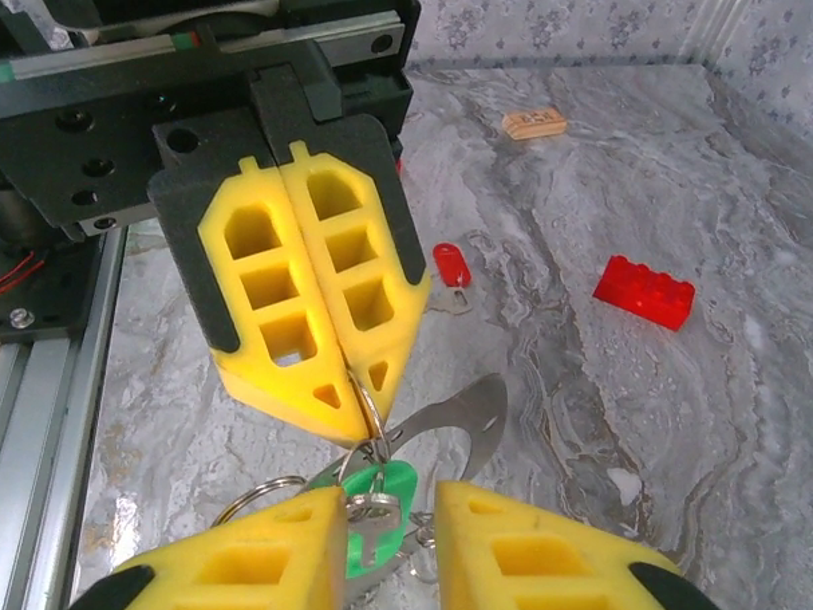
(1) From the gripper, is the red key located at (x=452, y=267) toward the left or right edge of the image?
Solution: Right.
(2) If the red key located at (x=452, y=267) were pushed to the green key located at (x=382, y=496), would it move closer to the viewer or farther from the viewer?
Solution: Closer.
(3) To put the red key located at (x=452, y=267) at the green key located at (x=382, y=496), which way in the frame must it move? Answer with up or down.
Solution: Down.
